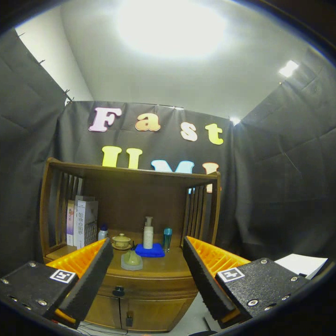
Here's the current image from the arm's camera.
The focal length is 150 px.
Operator: Distance of the small white bottle at pixel [103, 231] from the lens?
1) 537 millimetres
2) 247 millimetres
3) 113 millimetres
Robot: 1
Operator: depth from camera for the surface at [259, 239]
1) 853 millimetres
2) 1229 millimetres
Robot: 1
Operator: Judging from the image, how far is the small white bottle at pixel [103, 231] from the pale pump bottle at pixel [148, 232]?
1) 119 millimetres
2) 196 millimetres
Robot: 2
Operator: Work out which of the teal bottle at pixel [167, 238] and the surface at [99, 93] is closer to the camera.
1) the teal bottle at pixel [167, 238]
2) the surface at [99, 93]
Robot: 1
Operator: Checking: how far is the blue cloth at pixel [150, 252] from my camera right now?
1) 977 millimetres
2) 538 millimetres
3) 296 millimetres
4) 1776 millimetres
Robot: 2
